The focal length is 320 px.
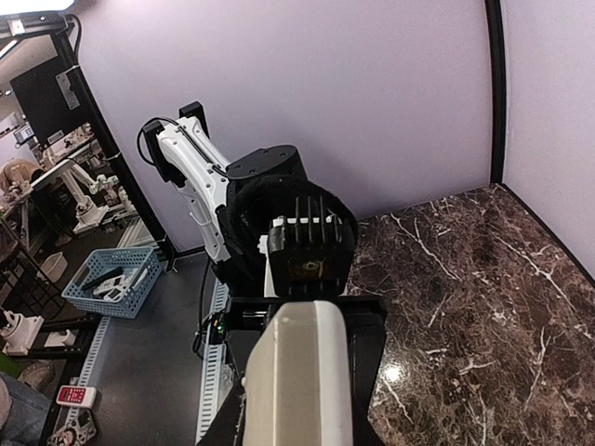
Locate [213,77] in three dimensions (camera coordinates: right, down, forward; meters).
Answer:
(-0.169, -0.328, 0.651)

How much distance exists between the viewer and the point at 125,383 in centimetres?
59.1

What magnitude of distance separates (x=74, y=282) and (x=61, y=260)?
8.130 ft

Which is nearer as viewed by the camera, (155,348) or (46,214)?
(155,348)

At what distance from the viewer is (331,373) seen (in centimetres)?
6.1

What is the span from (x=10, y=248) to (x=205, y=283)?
2.254 metres

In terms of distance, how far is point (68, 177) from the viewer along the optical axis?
1.138 meters

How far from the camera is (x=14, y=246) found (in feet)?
6.148

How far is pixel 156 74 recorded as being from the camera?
0.633m

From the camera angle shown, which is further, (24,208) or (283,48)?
(24,208)

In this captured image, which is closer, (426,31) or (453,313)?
(453,313)

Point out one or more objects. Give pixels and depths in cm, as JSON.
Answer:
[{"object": "remote control", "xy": [297, 381], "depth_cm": 5.8}]

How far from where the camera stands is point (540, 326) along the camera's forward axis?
1.437ft

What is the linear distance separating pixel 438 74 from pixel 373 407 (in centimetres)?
73.7

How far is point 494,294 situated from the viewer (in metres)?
0.532

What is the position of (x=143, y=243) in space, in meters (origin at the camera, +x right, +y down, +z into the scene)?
(-0.514, 0.072, 1.049)

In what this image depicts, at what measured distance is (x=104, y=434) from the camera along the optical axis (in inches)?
19.17

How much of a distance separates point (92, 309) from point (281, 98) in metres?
0.775
